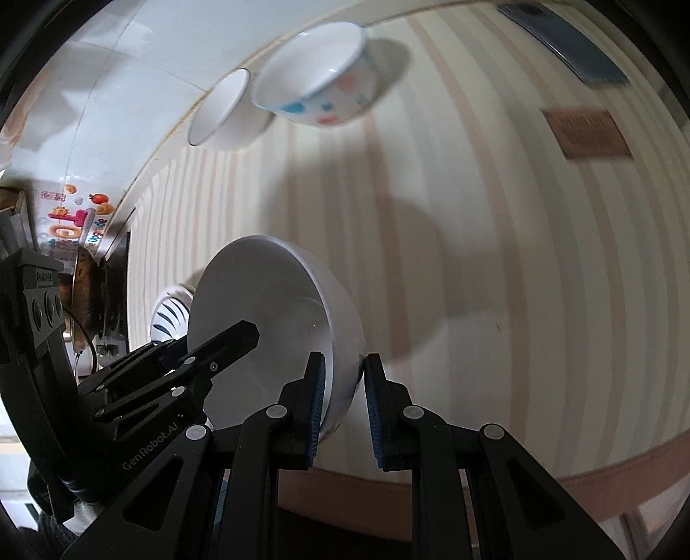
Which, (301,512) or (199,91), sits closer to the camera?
(301,512)

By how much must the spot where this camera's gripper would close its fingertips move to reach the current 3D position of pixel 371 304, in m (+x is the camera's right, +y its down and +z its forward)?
(0.020, -0.027, 0.057)

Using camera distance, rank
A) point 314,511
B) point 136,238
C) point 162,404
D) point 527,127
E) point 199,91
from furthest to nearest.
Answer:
point 136,238 > point 199,91 > point 314,511 > point 527,127 > point 162,404

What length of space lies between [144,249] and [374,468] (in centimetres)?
55.4

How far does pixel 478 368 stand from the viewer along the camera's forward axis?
0.486 ft

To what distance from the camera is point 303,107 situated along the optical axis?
0.166 m

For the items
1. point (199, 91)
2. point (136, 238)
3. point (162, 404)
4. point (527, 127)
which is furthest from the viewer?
point (136, 238)

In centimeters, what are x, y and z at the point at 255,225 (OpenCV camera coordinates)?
(-8.8, -6.7, 25.2)

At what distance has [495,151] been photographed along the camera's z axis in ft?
0.469

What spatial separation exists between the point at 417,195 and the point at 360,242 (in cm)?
5.4

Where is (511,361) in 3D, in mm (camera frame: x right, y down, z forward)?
(106, 44, 137)

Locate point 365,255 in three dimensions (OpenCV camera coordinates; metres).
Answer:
(0.017, -0.026, 0.191)

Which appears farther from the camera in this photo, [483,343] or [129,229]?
[129,229]

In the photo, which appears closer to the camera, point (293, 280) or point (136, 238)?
point (293, 280)

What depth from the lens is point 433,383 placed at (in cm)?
16.2

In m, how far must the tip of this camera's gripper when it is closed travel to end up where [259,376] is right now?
0.070

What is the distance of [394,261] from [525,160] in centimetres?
12.2

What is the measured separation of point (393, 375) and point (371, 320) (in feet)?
0.138

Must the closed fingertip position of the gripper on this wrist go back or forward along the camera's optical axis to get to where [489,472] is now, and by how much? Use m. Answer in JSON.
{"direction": "back", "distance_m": 0.080}

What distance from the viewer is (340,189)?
0.666ft

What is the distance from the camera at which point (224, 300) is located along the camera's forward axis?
0.154m

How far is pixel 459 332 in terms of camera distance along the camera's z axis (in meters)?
0.156

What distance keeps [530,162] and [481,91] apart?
7.4 cm

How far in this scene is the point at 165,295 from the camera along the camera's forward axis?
0.271 m

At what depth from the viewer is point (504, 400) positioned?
0.137m

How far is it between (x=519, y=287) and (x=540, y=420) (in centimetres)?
9.1

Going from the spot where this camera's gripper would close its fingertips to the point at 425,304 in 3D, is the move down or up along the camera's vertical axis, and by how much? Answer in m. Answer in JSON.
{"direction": "up", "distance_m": 0.028}
